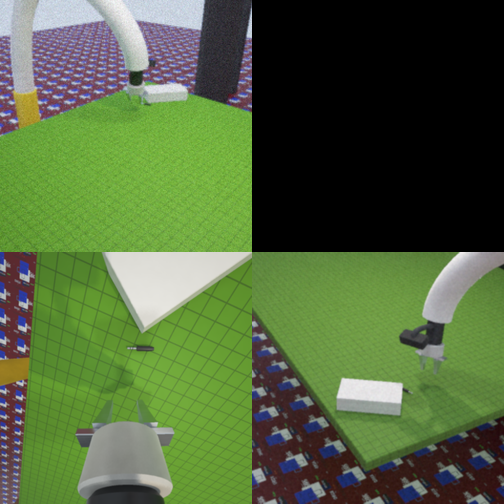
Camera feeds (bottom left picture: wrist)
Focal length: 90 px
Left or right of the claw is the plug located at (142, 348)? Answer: It's right for the plug located at (142, 348).
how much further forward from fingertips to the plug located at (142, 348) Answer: It's 4 centimeters.
